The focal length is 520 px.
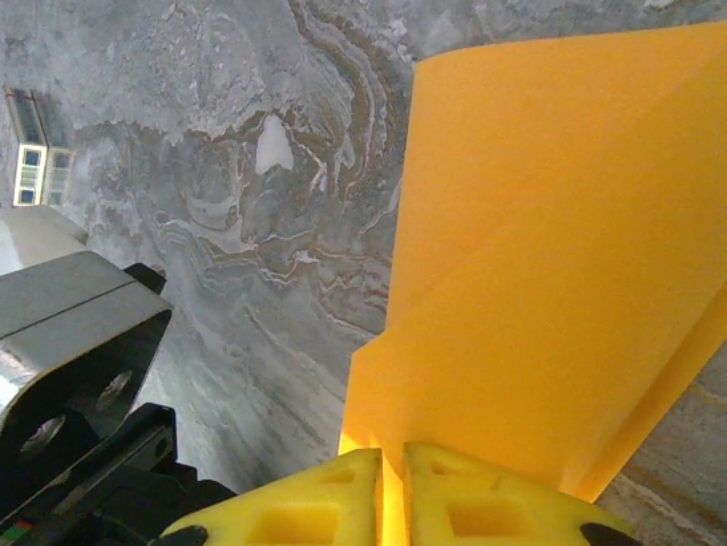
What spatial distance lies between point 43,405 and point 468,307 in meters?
0.07

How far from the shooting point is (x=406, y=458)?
83 millimetres

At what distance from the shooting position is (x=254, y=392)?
6.84 inches

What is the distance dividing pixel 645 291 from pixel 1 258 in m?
0.12

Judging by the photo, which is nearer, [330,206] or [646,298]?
[646,298]

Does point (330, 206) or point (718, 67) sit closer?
point (718, 67)

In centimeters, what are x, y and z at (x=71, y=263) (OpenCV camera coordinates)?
(-5.9, -0.2, 10.7)

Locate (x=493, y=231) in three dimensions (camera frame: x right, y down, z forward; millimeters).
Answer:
(23, -7, 91)

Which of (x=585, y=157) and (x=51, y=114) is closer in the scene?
(x=585, y=157)

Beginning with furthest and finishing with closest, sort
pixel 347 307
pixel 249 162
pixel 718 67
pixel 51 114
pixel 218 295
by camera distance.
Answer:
pixel 51 114, pixel 218 295, pixel 249 162, pixel 347 307, pixel 718 67

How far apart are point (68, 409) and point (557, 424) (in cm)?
8.8

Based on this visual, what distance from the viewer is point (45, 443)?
99 millimetres

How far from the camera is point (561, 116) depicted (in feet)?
0.27

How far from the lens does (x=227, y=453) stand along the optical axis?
190 mm

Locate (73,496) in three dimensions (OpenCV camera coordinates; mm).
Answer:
(-73, 57, 134)

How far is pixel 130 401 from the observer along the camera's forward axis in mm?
125

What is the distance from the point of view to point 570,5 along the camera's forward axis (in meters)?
0.09

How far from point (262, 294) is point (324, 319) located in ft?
0.11

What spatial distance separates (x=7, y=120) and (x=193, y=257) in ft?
1.09

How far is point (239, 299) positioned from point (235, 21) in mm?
93

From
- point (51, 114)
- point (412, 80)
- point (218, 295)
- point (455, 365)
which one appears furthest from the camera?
point (51, 114)

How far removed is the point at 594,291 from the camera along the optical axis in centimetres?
7.7

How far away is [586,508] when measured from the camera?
6.5cm
